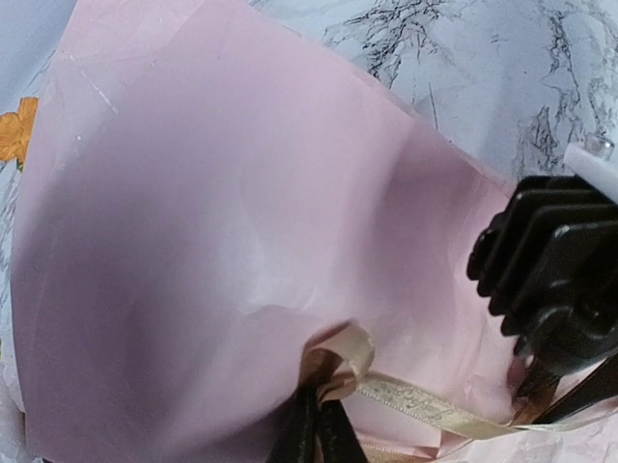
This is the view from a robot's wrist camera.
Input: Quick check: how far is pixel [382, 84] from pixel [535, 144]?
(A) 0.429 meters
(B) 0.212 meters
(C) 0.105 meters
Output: C
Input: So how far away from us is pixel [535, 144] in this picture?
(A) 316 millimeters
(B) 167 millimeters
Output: B
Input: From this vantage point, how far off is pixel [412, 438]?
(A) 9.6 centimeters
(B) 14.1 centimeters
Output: A
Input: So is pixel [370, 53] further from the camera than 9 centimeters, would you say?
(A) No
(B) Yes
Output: B
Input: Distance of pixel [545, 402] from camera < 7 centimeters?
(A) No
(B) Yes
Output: A
